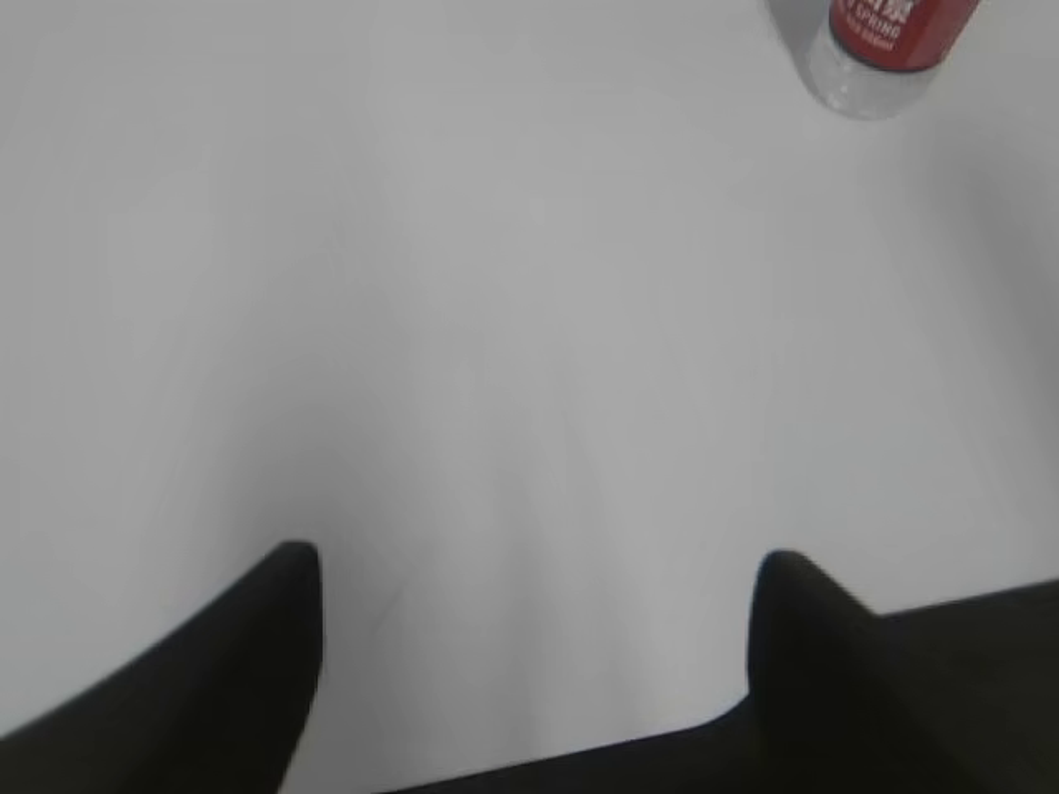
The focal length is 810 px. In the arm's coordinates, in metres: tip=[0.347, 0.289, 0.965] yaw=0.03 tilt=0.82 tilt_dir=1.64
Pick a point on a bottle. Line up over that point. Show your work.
Bottle: pixel (877, 53)
Spot straight below the gripper: (560, 691)
Error right in the picture ≈ 0.147 m
Error up in the picture ≈ 0.272 m
Picture right, in the arm's axes = (cos(yaw), sin(yaw)) = (cos(0.03), sin(0.03)) = (1.000, 0.030)
Picture up, in the arm's axes = (-sin(yaw), cos(yaw)) = (-0.030, 1.000)
Move = error right × picture right + error up × picture up = 0.147 × (1.000, 0.030) + 0.272 × (-0.030, 1.000) = (0.139, 0.276) m
Target = tip + move = (0.347, 0.289) + (0.139, 0.276) = (0.486, 0.565) m
Distance to move = √(0.139² + 0.276²) = 0.309 m
Lined up before the move (within 0.02 m)? 0.309 ≥ 0.02, so no
